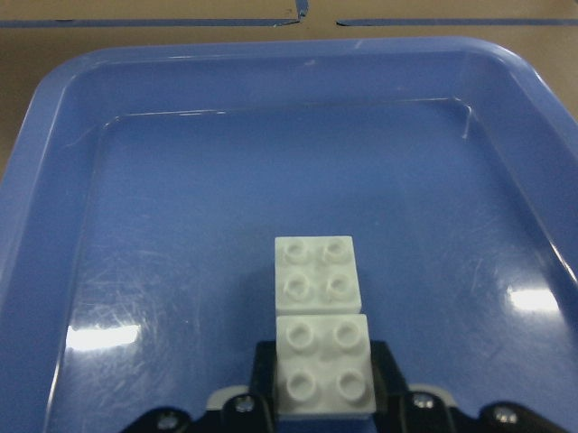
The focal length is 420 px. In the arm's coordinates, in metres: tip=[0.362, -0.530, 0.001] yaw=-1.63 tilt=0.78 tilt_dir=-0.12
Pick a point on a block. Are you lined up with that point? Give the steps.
Block: pixel (316, 272)
Where the gripper would land, going straight down: (322, 370)
Error right in the picture ≈ -0.003 m
Error up in the picture ≈ 0.029 m
Picture right, in the arm's axes = (cos(yaw), sin(yaw)) = (cos(-1.63), sin(-1.63)) = (-0.059, -0.998)
Picture up, in the arm's axes = (-sin(yaw), cos(yaw)) = (0.998, -0.059)
Move = error right × picture right + error up × picture up = -0.003 × (-0.059, -0.998) + 0.029 × (0.998, -0.059) = (0.029, 0.001) m
New position = tip + move = (0.362, -0.530) + (0.029, 0.001) = (0.391, -0.529) m
Distance to move = √(0.029² + 0.001²) = 0.029 m
Lined up (within 0.02 m)? 0.029 ≥ 0.02, so no
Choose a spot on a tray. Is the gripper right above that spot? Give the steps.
Tray: pixel (163, 161)
Where the gripper would land, going straight down: (322, 370)
Error right in the picture ≈ -0.078 m
Error up in the picture ≈ 0.109 m
Picture right, in the arm's axes = (cos(yaw), sin(yaw)) = (cos(-1.63), sin(-1.63)) = (-0.059, -0.998)
Picture up, in the arm's axes = (-sin(yaw), cos(yaw)) = (0.998, -0.059)
Move = error right × picture right + error up × picture up = -0.078 × (-0.059, -0.998) + 0.109 × (0.998, -0.059) = (0.113, 0.071) m
New position = tip + move = (0.362, -0.530) + (0.113, 0.071) = (0.475, -0.459) m
Distance to move = √(0.113² + 0.071²) = 0.133 m
Lined up (within 0.02 m)? 0.133 ≥ 0.02, so no
